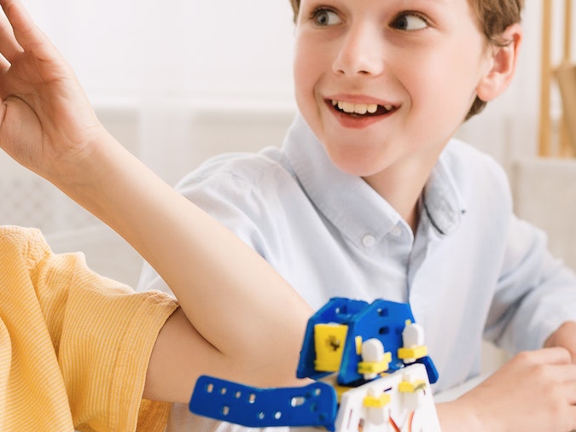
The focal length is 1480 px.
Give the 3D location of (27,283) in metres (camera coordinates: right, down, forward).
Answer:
(-0.21, 0.05, 1.16)

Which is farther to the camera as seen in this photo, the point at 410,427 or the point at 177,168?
the point at 177,168

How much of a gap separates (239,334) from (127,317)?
0.29 ft

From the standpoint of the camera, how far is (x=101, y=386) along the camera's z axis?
113 centimetres

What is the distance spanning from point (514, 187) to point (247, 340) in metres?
1.21

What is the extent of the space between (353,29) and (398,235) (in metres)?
0.21

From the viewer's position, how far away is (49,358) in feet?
3.72

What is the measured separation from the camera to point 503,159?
2.61 meters

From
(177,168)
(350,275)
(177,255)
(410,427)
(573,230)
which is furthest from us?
(177,168)

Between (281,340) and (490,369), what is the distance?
54.3 inches

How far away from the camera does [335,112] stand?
1.45 meters

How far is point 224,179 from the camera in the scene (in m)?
1.39

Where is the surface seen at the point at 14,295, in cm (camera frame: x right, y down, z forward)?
(-22, 6, 116)

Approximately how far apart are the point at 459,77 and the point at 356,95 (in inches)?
4.7

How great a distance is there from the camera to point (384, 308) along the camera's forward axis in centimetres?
86

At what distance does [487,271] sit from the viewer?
1.62 m

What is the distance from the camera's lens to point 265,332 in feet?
3.71

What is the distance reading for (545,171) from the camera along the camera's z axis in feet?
7.31

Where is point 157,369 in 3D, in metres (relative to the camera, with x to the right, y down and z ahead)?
(-0.10, 0.12, 1.13)

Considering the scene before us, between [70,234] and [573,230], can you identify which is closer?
[70,234]

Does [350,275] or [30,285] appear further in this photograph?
[350,275]

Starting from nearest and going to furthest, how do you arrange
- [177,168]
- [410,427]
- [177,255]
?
[410,427]
[177,255]
[177,168]

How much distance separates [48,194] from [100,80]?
24 cm
